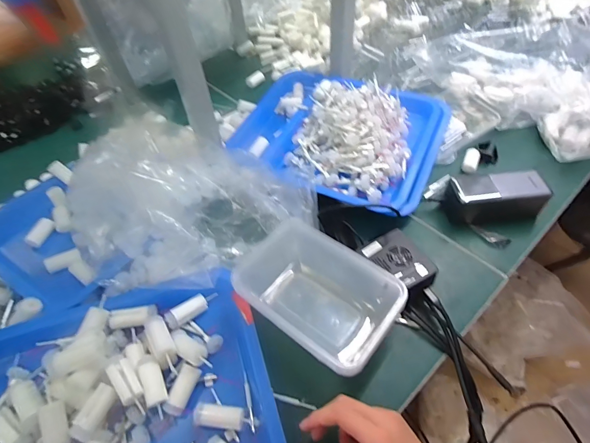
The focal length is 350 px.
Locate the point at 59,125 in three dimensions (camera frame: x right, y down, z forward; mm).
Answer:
(-481, -196, 722)

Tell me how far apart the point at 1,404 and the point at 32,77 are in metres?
0.74

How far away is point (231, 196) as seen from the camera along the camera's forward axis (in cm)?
54.1

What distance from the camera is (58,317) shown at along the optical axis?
422mm

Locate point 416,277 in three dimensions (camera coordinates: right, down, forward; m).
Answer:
(0.142, 0.066, 0.414)

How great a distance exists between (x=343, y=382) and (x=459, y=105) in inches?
21.81

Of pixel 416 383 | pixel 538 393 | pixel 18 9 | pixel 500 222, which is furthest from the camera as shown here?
pixel 18 9

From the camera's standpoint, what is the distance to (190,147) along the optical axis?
2.037 ft

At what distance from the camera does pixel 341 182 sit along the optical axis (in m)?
0.52

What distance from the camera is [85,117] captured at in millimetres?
743

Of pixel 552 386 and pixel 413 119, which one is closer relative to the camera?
pixel 413 119

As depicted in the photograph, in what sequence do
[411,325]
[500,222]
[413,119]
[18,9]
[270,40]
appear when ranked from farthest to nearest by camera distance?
[18,9]
[270,40]
[413,119]
[500,222]
[411,325]

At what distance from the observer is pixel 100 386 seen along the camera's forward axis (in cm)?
35.1

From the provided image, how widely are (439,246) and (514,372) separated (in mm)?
765

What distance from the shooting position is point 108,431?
0.35 metres

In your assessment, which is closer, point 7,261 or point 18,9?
point 7,261

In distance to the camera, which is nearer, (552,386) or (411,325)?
(411,325)

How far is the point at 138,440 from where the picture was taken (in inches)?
13.64

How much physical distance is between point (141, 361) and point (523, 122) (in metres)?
0.71

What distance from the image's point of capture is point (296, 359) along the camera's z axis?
395 millimetres

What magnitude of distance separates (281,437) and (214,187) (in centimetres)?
34.8

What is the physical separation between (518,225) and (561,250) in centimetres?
99.6

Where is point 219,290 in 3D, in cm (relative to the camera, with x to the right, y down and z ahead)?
(-9.4, 8.6, 44.0)
